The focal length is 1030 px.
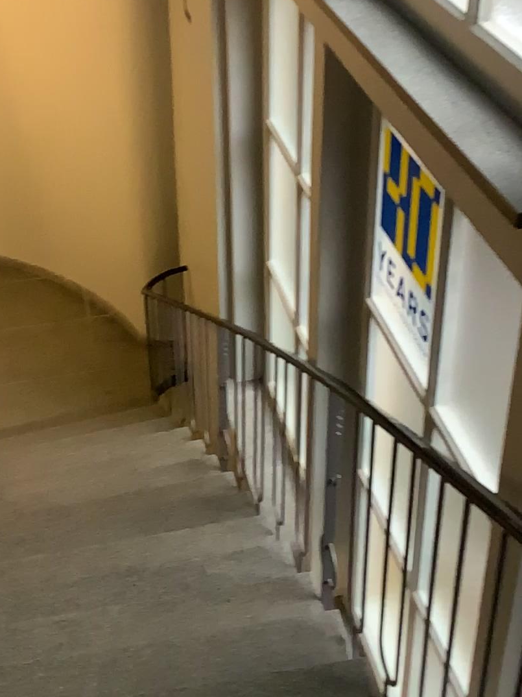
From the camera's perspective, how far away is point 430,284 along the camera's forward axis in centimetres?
320

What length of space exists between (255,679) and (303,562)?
36.7 inches

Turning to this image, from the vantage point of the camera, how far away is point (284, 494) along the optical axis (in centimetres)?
444

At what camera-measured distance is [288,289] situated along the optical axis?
4134 mm

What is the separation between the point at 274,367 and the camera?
14.2ft

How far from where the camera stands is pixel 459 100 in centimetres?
241

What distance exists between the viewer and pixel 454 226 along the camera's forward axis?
2906mm

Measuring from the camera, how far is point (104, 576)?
12.9 feet

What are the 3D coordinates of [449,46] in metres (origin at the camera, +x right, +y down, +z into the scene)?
(0.50, -0.80, 2.65)

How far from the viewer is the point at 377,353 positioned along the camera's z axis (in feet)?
12.7

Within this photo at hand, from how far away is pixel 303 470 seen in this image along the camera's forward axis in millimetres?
4214

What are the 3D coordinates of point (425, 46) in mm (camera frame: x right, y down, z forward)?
(444, -812, 2711)

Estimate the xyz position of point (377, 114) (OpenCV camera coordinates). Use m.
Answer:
(0.38, -0.77, 3.34)
